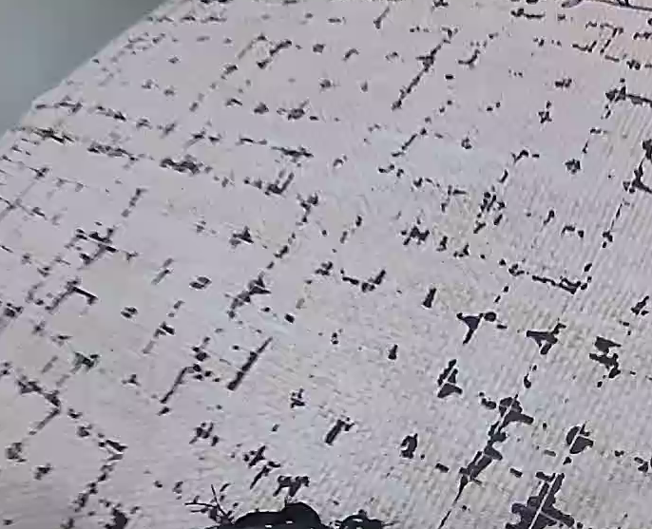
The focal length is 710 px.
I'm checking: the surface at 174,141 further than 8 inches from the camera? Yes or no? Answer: Yes.
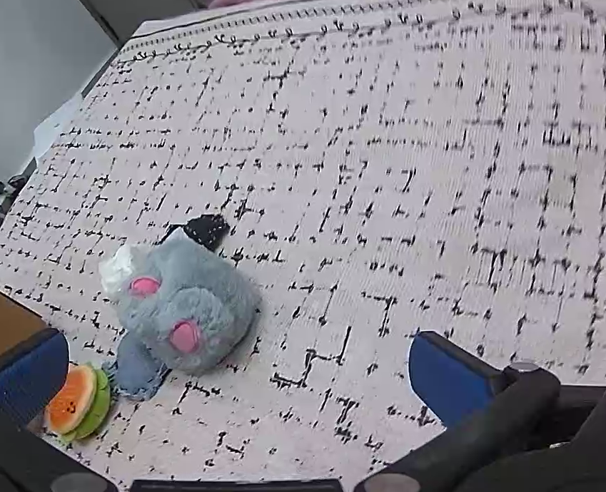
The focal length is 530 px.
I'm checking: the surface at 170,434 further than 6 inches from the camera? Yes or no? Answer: Yes.
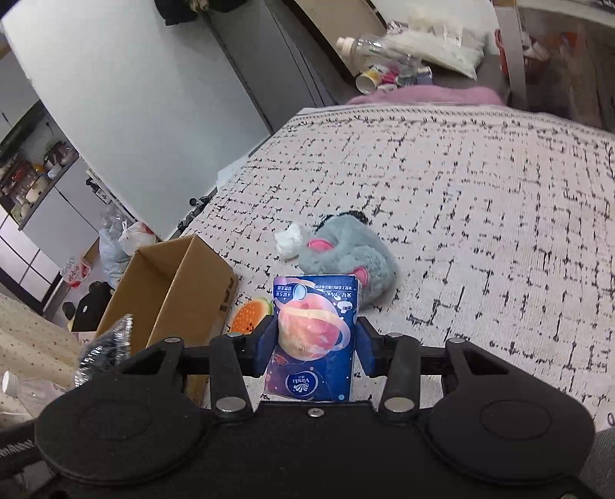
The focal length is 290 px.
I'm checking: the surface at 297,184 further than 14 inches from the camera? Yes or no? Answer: Yes.
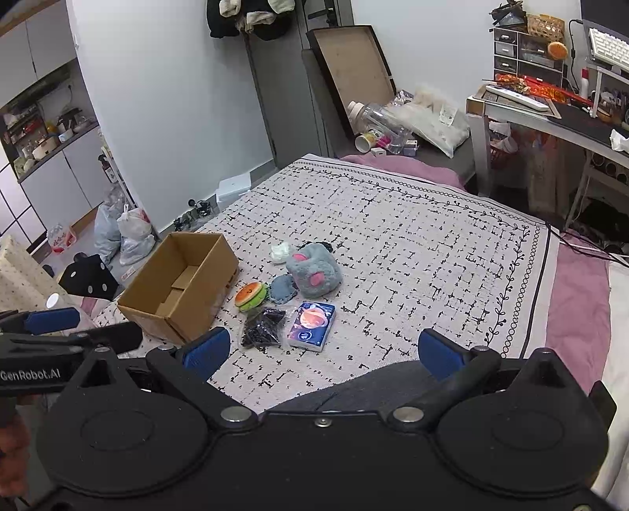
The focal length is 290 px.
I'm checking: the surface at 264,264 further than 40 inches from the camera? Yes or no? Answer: No.
